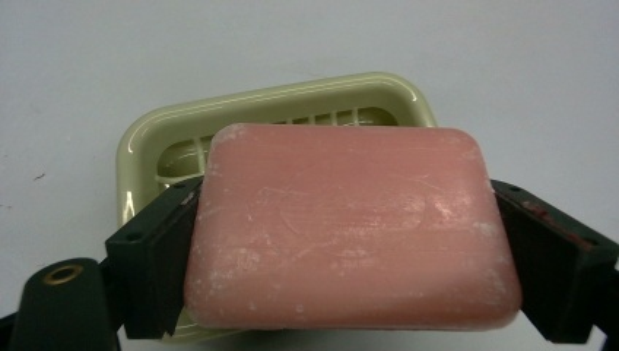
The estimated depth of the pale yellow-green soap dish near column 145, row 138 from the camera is 11.8 centimetres.
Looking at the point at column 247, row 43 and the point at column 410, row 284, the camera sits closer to the point at column 410, row 284.
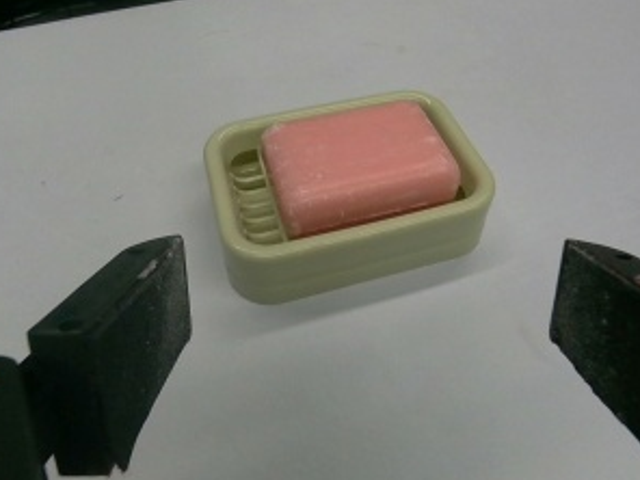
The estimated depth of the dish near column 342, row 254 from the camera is 19.2 centimetres.
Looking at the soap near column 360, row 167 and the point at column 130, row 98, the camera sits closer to the soap near column 360, row 167.
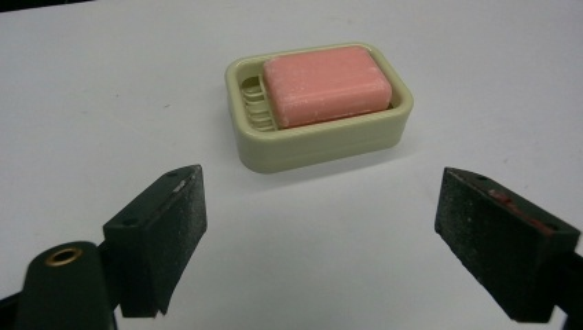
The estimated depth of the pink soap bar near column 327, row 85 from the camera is 18.8 centimetres.
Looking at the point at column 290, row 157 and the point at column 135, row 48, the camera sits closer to the point at column 290, row 157.
